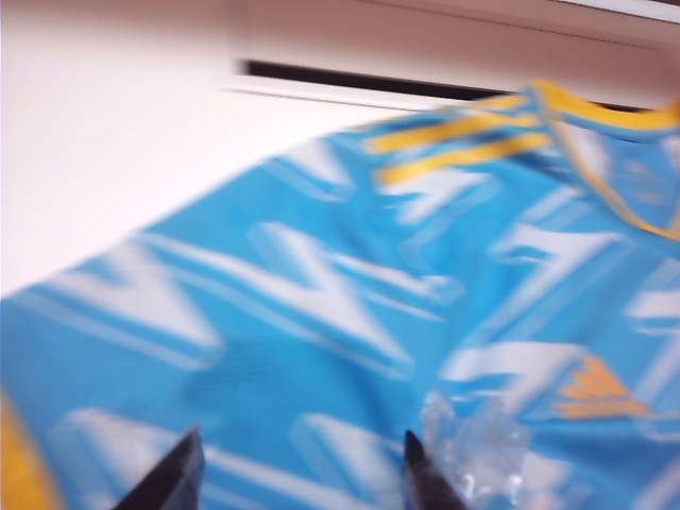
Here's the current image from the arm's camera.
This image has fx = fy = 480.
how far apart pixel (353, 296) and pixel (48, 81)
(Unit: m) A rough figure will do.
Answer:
0.20 m.
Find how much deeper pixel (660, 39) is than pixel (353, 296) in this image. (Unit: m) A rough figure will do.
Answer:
0.22 m.
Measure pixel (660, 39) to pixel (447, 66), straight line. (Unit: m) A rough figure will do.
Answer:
0.26 m.
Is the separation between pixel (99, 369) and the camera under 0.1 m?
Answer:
No.
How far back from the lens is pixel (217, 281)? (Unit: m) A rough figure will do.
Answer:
0.23 m.
